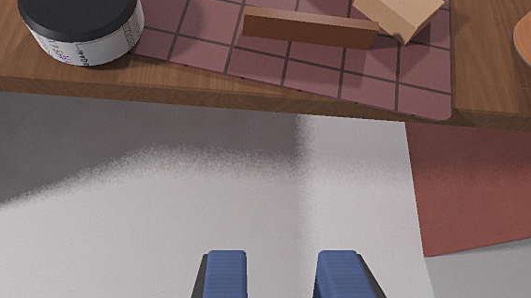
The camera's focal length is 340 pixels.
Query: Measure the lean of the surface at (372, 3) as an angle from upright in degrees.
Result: 0°
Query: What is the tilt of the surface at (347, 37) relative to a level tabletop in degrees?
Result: 90°
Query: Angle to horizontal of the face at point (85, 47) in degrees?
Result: 90°
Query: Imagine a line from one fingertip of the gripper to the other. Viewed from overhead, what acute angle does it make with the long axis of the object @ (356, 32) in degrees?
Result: 5°
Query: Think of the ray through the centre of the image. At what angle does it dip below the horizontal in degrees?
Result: 64°
